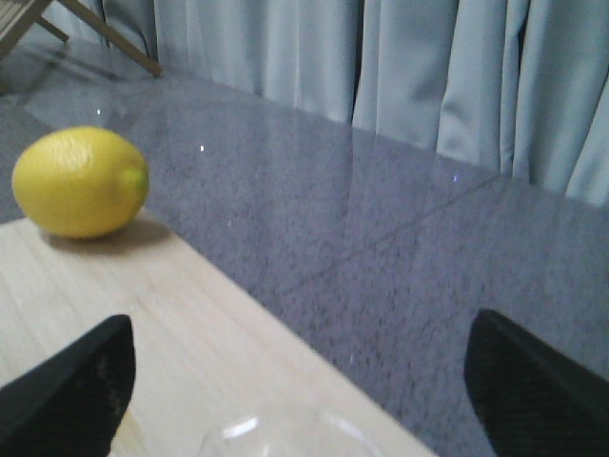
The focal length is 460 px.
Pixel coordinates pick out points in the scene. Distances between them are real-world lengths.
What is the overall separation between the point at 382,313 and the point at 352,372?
0.170 feet

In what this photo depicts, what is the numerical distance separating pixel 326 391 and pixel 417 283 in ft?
0.412

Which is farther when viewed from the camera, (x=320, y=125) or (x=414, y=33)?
(x=320, y=125)

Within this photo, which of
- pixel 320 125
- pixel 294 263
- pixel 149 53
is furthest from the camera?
pixel 149 53

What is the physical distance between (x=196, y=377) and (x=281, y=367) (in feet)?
0.121

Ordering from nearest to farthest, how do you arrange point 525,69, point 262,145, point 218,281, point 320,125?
point 218,281
point 525,69
point 262,145
point 320,125

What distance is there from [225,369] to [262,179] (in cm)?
25.5

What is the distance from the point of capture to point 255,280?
0.966 feet

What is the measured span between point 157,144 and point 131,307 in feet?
1.015

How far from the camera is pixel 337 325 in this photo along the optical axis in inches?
10.29

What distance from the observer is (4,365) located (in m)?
0.206

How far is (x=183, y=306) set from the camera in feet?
0.800

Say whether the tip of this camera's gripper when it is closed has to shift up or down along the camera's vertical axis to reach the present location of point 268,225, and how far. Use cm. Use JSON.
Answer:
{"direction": "up", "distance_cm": 2.6}

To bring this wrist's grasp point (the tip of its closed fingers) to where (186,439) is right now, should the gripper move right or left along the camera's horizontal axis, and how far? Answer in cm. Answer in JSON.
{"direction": "left", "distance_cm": 4.6}

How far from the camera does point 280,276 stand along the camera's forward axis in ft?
0.984

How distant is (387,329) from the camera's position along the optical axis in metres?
0.260

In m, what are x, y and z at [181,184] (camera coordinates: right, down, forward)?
(-0.115, -0.031, 0.423)

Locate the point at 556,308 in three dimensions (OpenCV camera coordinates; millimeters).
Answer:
(151, 55, 286)

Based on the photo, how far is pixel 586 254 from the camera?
1.125ft

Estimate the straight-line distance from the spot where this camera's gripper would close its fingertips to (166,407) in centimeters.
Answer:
10.3

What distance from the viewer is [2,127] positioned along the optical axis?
548mm

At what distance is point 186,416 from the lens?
0.186 meters

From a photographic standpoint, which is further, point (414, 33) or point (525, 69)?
point (414, 33)

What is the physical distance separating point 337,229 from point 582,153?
245mm

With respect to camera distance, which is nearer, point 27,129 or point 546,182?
point 546,182

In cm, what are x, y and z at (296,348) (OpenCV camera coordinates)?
(-0.5, 6.1, 21.9)

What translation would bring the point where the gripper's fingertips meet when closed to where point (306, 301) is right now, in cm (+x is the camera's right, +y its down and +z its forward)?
(-0.1, 1.8, 16.1)
